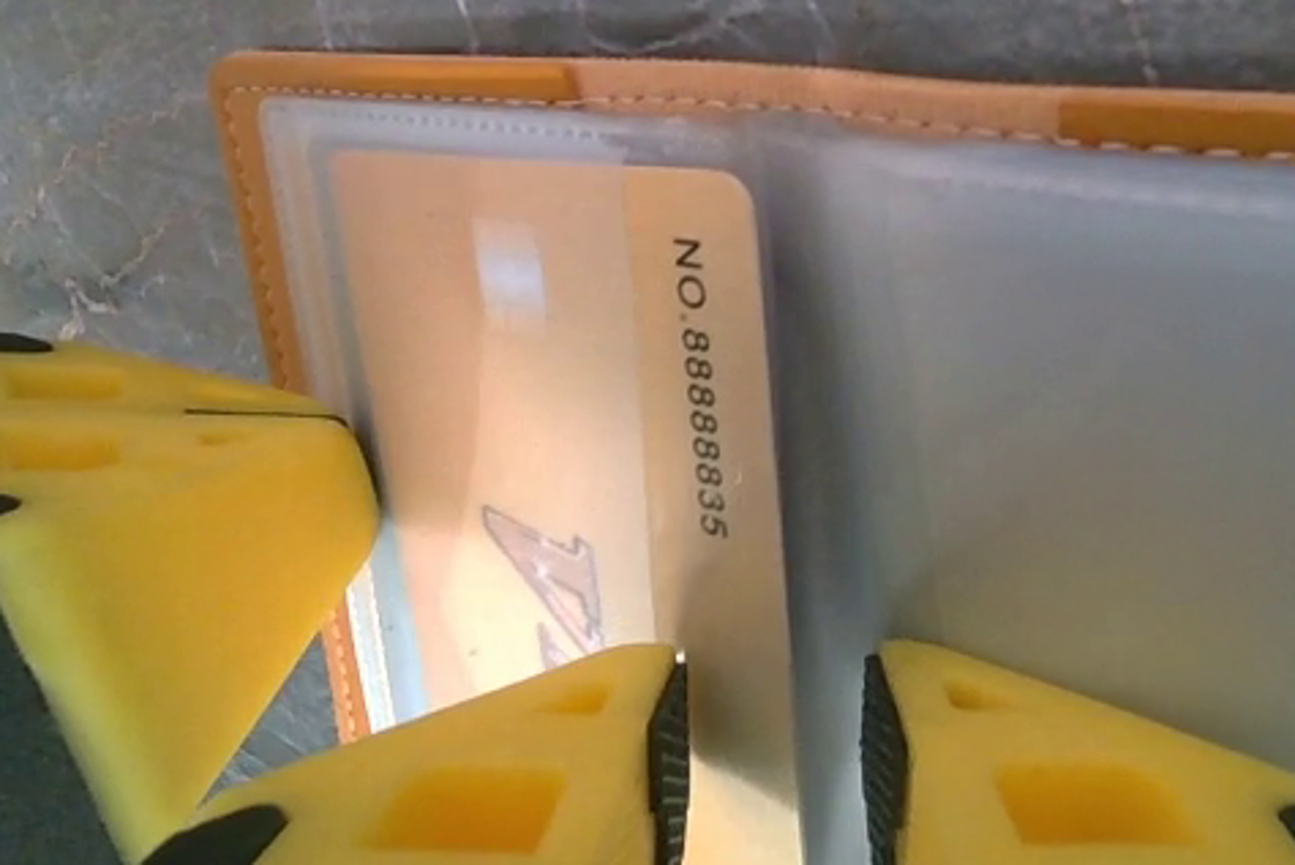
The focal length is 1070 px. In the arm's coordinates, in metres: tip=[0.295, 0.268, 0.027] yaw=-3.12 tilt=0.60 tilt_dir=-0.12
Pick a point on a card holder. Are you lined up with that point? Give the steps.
Card holder: pixel (1233, 446)
Spot straight below the gripper: (778, 689)
Gap right in the picture ≈ 0.032 m
Gap up in the picture ≈ 0.032 m
Picture right, in the arm's axes = (cos(yaw), sin(yaw)) = (cos(-3.12), sin(-3.12)) = (-1.000, -0.022)
Picture up, in the arm's axes = (-sin(yaw), cos(yaw)) = (0.022, -1.000)
Move = gap right · picture right + gap up · picture up = 0.032 · (-1.000, -0.022) + 0.032 · (0.022, -1.000) = (-0.031, -0.033) m
New position = tip + move = (0.295, 0.268) + (-0.031, -0.033) = (0.264, 0.235) m
Length of the move = √((-0.031)² + (-0.033)²) = 0.045 m
Lined up (within 0.02 m)? 0.045 ≥ 0.02, so no
